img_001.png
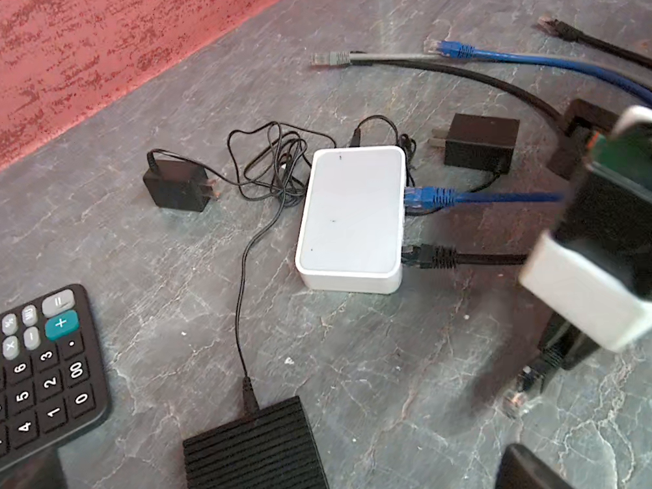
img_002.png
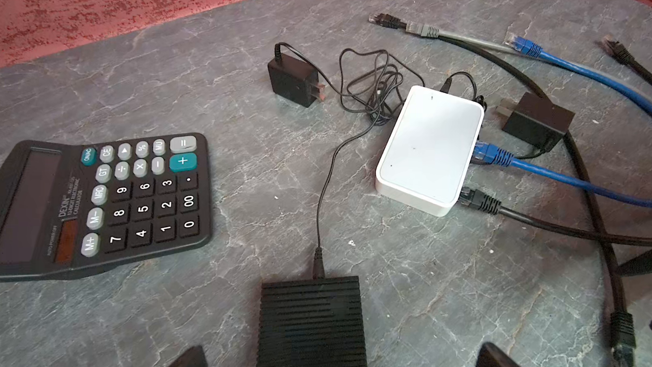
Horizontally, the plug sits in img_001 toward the left.
